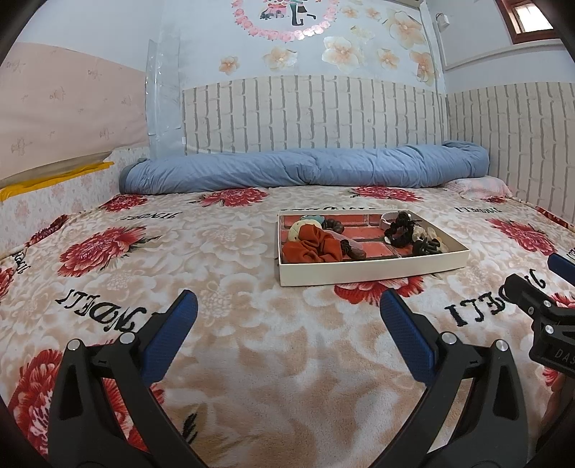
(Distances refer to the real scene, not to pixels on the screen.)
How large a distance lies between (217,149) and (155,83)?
685 millimetres

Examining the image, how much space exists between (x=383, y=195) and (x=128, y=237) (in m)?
0.810

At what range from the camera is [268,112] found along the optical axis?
119.0 centimetres

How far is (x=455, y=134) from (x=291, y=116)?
3.711ft

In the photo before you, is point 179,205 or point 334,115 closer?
point 179,205

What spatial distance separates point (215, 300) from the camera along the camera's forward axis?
26.0cm

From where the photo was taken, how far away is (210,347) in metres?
0.188

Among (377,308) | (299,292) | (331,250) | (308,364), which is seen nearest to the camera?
(308,364)

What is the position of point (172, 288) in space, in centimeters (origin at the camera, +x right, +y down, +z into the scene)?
(-16.2, 8.3, 27.5)

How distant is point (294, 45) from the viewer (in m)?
1.021

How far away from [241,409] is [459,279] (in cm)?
34.2

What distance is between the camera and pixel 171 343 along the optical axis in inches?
2.80

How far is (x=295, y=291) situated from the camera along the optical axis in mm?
280

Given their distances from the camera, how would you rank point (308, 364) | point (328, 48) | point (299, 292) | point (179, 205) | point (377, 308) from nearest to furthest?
point (308, 364)
point (377, 308)
point (299, 292)
point (179, 205)
point (328, 48)

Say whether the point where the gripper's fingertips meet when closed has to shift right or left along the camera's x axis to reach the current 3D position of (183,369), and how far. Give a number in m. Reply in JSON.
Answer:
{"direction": "left", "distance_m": 0.095}

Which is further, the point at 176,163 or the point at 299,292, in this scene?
the point at 176,163

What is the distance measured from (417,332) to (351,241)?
313mm

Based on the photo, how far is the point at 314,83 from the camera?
3.675 feet

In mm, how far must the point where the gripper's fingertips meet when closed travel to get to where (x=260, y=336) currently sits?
112

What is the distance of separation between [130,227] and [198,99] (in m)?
1.036

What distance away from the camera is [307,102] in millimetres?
1167

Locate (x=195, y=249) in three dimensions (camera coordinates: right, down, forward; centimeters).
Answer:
(-17.3, 3.8, 39.1)

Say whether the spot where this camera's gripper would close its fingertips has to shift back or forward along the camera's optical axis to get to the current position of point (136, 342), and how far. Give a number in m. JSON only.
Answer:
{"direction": "back", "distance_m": 0.075}

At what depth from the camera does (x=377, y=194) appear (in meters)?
0.768

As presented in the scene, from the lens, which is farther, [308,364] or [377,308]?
[377,308]

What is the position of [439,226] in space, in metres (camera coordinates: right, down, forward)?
(0.371, -0.007, 0.453)

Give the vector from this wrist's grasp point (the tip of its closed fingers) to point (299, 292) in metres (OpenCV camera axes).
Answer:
(0.015, 0.046, 0.148)
